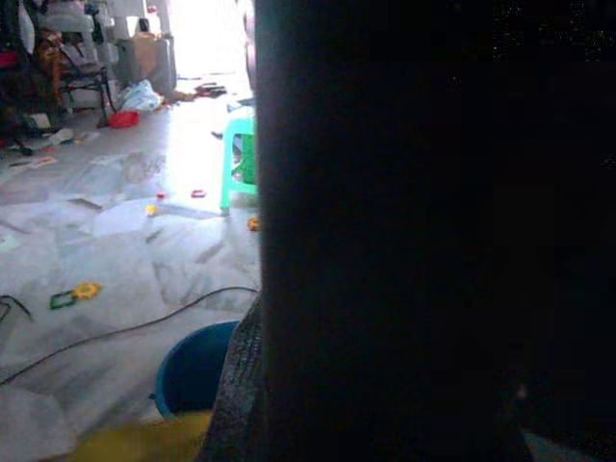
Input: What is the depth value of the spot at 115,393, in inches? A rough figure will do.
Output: Around 36 inches.
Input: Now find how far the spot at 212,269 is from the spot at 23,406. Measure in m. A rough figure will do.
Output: Around 0.61 meters, point to point.
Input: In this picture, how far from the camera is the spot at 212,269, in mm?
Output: Estimated at 1334 millimeters.
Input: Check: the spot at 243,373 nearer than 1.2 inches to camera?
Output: no
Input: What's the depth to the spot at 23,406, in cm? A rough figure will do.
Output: 89 centimeters, roughly.
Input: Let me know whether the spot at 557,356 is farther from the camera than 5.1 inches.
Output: no
